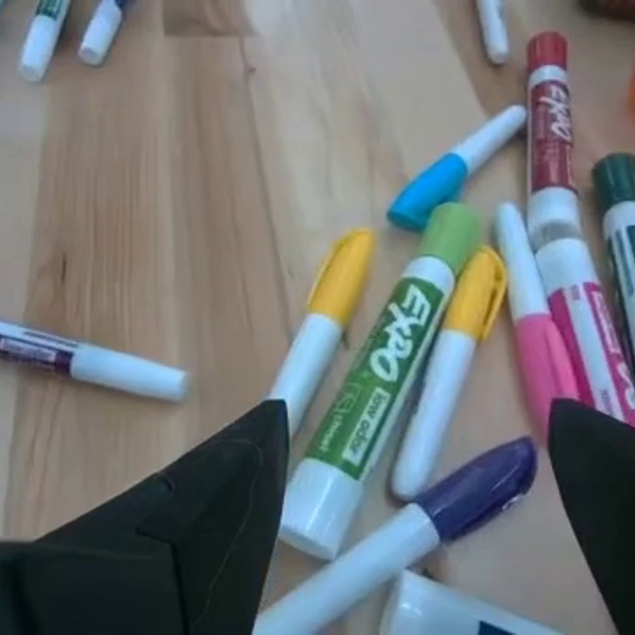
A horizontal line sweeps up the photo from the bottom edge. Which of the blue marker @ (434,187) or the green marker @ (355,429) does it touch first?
the green marker
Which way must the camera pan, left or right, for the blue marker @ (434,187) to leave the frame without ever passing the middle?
left
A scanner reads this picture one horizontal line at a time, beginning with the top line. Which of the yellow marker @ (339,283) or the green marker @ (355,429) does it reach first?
the yellow marker
